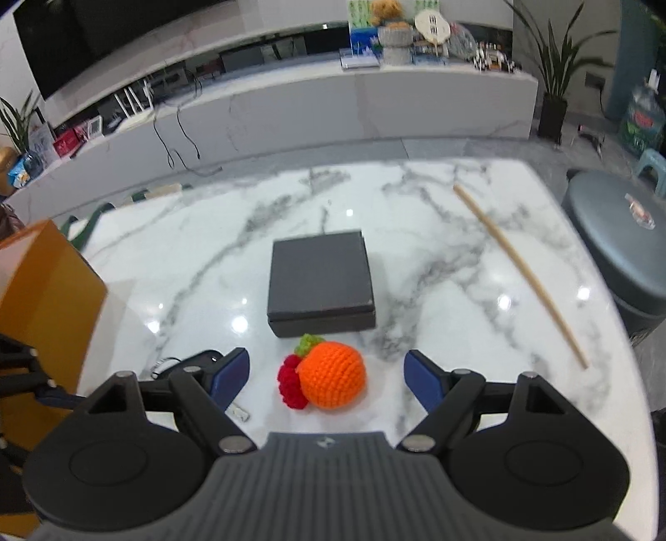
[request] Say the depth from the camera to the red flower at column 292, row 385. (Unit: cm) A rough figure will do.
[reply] 18 cm from the camera.
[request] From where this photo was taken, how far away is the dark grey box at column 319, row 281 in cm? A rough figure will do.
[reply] I'd estimate 22 cm.
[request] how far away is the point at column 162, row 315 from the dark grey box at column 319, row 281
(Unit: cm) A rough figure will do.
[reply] approx 16 cm
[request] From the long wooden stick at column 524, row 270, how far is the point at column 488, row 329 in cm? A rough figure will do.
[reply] approx 7 cm
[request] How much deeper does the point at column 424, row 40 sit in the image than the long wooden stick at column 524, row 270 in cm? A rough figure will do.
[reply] Estimated 71 cm.
